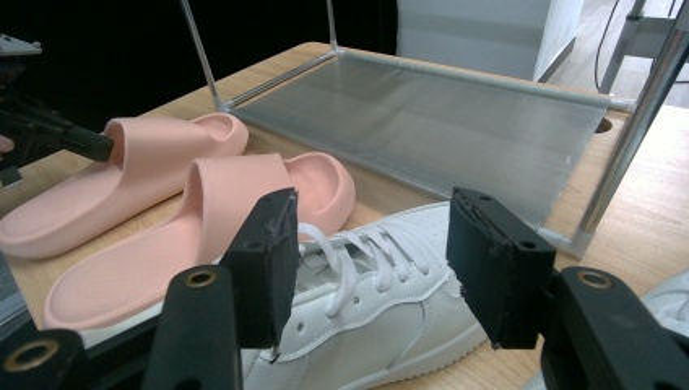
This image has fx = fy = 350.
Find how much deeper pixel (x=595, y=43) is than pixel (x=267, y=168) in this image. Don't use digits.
one hundred eighty centimetres
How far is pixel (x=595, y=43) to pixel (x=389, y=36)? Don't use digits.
one hundred thirty-four centimetres
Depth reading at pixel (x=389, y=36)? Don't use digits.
one hundred seventy-four centimetres
